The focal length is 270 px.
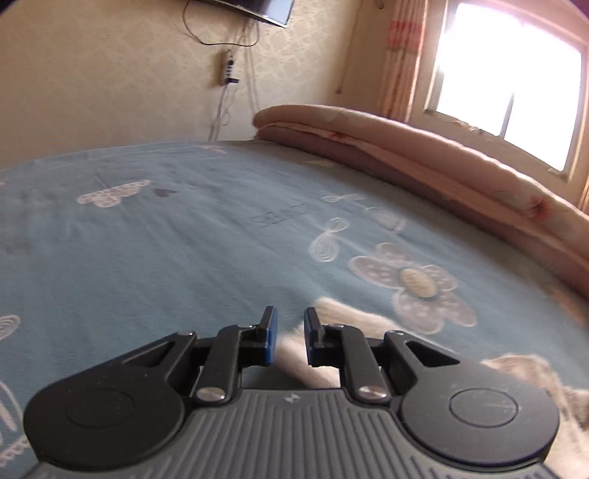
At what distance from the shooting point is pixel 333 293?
0.886ft

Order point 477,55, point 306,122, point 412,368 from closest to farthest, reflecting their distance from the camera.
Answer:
point 412,368 → point 306,122 → point 477,55

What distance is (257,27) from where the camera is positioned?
121.0 cm

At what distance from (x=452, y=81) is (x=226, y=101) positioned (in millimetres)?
1924

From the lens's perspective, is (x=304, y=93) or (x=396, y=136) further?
(x=304, y=93)

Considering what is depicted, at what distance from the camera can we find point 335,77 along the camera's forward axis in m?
1.944

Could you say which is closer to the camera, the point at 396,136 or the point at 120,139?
the point at 396,136

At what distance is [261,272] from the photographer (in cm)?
27.6

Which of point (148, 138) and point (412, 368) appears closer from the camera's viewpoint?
point (412, 368)

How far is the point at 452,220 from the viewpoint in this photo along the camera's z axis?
62.1 cm

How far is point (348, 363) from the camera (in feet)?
0.245

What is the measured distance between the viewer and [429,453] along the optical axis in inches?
1.49

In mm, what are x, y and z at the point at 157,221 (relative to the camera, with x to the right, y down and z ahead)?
(-173, -35, 323)

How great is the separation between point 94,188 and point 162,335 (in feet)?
1.131

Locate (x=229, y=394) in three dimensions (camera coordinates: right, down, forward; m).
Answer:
(-0.015, 0.036, 0.059)

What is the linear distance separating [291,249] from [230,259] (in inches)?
3.04

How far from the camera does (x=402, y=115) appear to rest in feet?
6.388

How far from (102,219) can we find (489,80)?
8.840 feet

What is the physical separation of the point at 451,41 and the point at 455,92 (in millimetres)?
524

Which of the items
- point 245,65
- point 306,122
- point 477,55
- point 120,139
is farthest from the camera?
point 477,55

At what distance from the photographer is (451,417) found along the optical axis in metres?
0.045

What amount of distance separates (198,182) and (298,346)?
1.224ft

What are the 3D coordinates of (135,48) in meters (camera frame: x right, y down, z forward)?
(-0.705, -0.904, 0.836)
